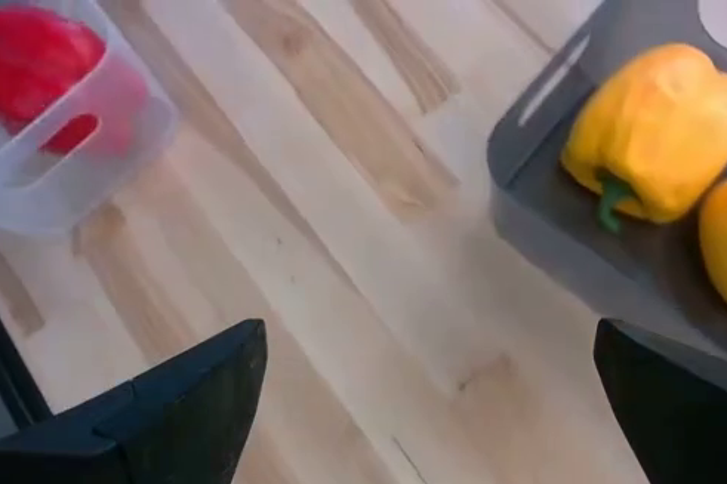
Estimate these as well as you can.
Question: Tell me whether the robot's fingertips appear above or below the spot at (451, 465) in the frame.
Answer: Above.

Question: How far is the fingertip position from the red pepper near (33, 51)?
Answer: 28.0 centimetres.

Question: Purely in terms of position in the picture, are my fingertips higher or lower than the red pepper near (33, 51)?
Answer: Lower.

